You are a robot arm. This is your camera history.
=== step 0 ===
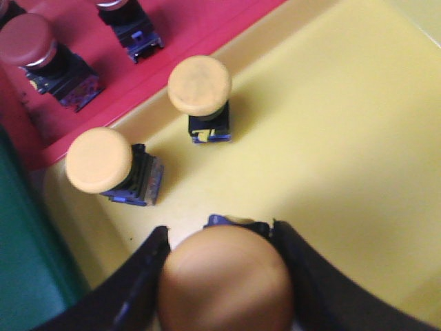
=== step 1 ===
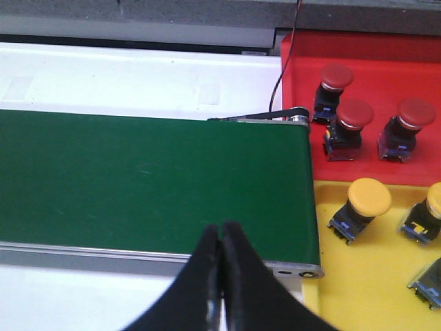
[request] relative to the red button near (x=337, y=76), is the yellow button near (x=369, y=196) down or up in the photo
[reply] down
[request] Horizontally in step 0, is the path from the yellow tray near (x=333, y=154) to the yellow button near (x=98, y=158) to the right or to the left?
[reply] left
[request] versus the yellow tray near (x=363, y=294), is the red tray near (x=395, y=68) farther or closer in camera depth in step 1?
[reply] farther
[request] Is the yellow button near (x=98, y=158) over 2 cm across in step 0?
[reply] yes
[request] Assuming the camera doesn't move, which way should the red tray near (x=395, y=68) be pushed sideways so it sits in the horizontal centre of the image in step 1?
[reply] left
